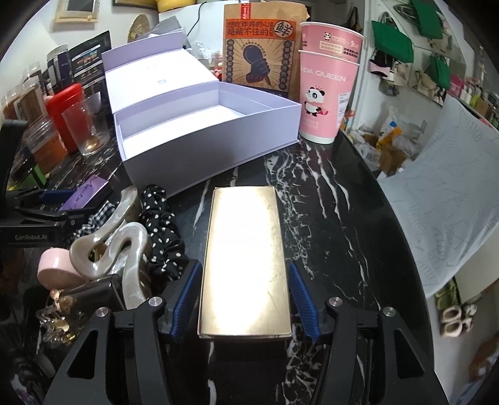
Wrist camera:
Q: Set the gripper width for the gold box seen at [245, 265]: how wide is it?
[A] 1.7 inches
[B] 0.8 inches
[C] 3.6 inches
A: A
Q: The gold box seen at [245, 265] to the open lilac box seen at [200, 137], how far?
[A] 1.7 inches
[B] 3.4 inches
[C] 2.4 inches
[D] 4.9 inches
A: D
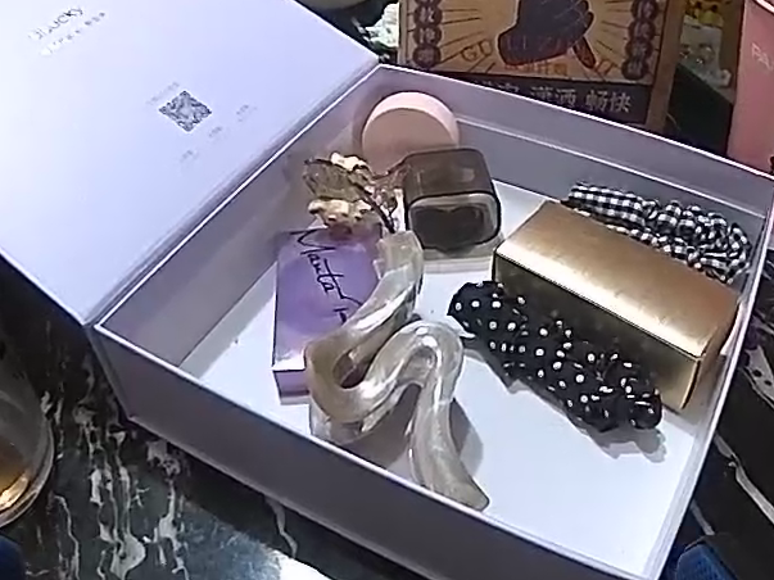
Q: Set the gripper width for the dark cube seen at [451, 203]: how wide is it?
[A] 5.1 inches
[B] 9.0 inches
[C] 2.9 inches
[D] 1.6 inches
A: D
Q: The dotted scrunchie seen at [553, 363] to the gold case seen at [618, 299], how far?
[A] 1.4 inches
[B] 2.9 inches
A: A
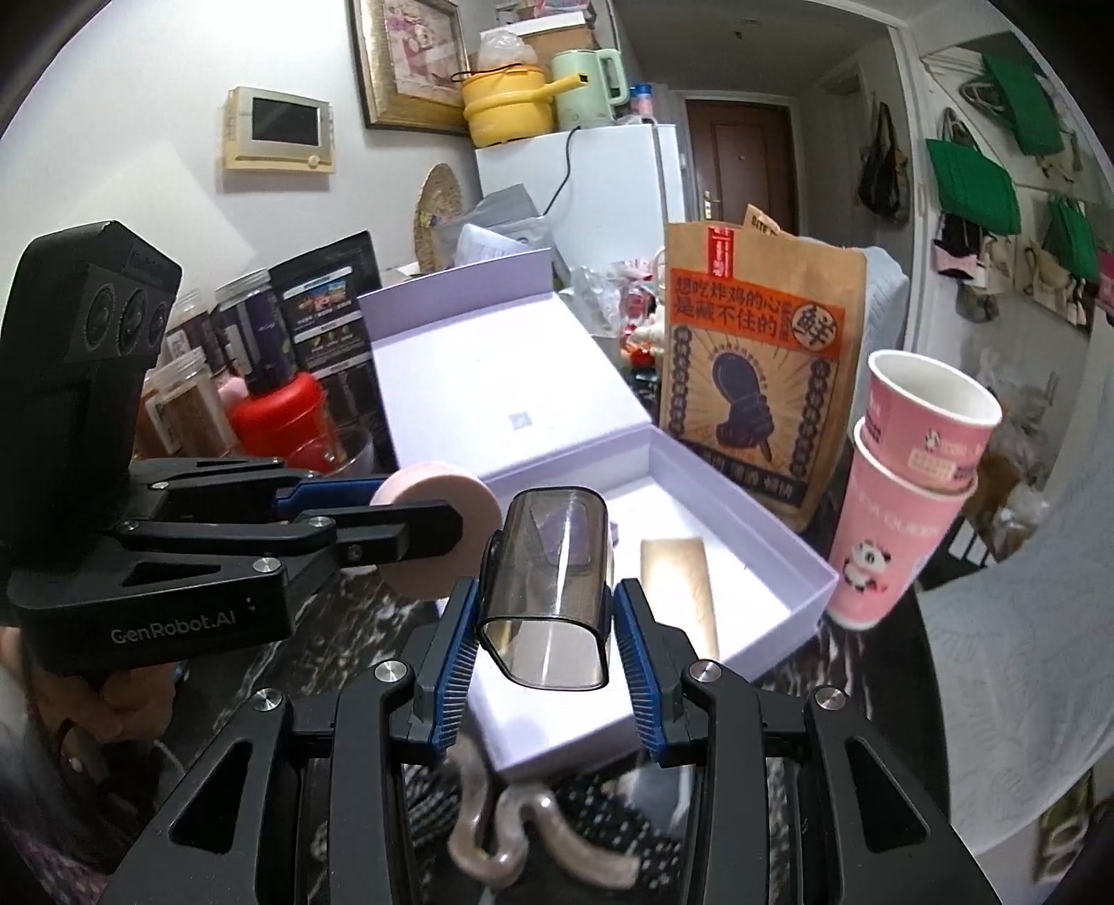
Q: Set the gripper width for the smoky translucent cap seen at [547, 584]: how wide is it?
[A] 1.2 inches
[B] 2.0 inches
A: A
